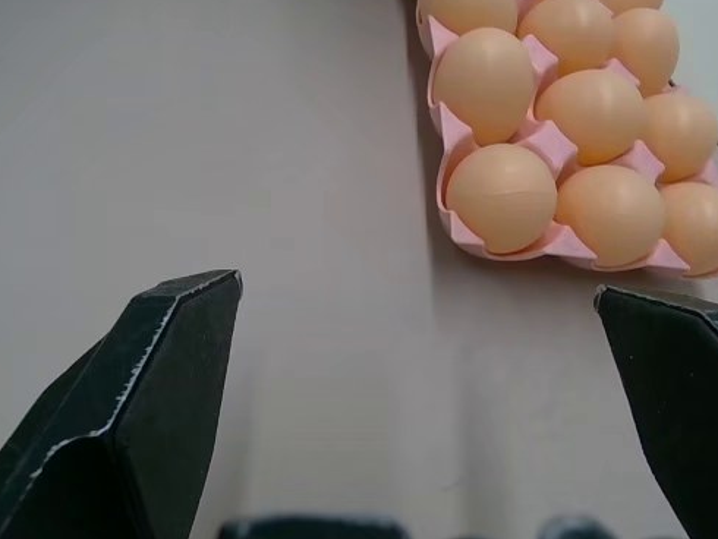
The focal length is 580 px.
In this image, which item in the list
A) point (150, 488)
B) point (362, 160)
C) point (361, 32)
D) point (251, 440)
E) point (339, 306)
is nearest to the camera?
point (150, 488)

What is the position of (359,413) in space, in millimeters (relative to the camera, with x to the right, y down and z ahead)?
(0, 44, 177)

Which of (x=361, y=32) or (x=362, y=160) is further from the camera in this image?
(x=361, y=32)

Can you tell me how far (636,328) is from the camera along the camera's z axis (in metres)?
0.090

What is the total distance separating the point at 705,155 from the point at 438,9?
12.9 centimetres

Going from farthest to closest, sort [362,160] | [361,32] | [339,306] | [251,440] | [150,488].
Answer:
[361,32]
[362,160]
[339,306]
[251,440]
[150,488]

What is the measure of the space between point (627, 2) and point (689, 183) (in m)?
0.107

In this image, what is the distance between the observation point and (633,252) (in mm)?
209

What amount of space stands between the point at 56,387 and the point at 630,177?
20.5cm

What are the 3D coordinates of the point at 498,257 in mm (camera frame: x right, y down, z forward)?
(51, -5, 207)

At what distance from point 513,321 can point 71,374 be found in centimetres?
17.4

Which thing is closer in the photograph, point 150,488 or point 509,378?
point 150,488

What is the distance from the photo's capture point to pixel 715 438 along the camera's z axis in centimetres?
7.0

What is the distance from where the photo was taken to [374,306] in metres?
0.198

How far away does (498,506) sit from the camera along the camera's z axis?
17.6 cm

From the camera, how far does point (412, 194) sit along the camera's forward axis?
0.231 metres

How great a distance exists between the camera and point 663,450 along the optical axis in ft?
0.270

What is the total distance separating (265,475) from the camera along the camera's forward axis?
0.523 ft

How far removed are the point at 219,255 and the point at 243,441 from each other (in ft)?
0.199

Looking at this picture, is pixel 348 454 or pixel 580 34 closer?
pixel 348 454

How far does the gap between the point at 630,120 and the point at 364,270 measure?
12.4 centimetres

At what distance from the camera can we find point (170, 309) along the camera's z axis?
0.241 feet

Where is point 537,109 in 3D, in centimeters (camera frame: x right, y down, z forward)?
(7.4, -6.7, 23.7)
